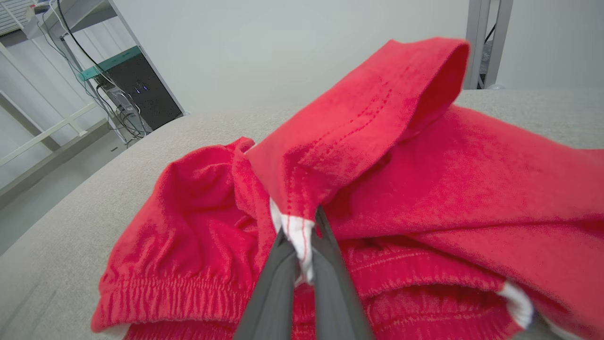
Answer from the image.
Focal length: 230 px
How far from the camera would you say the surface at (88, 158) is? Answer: 1282 mm
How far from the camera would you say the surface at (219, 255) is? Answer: 132 mm
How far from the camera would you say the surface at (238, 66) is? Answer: 665 mm
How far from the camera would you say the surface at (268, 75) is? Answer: 643 mm
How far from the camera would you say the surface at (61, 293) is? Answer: 204 mm
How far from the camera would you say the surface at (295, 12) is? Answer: 499 mm
